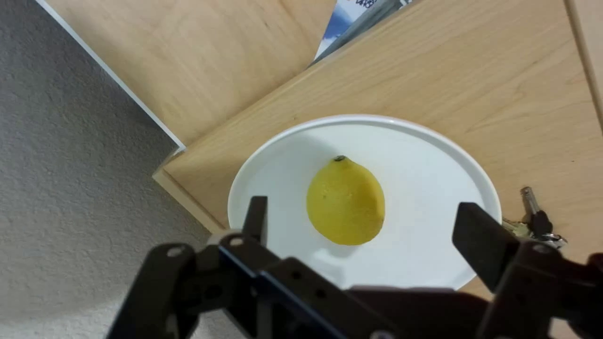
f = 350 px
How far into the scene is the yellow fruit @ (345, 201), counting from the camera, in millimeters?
283 millimeters
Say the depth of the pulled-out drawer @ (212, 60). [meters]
0.326 meters
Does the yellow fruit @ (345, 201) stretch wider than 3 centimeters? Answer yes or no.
Yes
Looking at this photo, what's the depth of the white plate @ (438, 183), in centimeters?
30.9 centimeters
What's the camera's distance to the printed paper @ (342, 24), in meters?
0.286 meters
